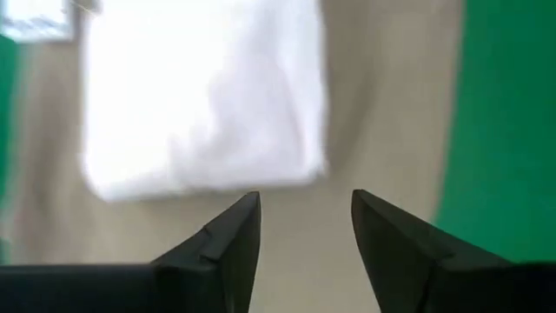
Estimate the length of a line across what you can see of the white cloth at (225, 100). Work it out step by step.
Actual span ≈ 15.3 cm
Edges: (84, 100), (326, 100)
Span in the image = 326 − 84 = 242 px
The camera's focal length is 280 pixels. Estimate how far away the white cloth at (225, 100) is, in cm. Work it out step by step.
Distance = focal length × actual span ÷ span in the image = 280 × 15.3 ÷ 242 = 17.7 cm
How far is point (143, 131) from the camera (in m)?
0.173
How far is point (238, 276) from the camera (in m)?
0.071
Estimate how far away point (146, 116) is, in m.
0.172
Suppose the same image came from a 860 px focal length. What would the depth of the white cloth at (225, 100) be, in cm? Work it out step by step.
Distance = focal length × actual span ÷ span in the image = 860 × 15.3 ÷ 242 = 54.4 cm
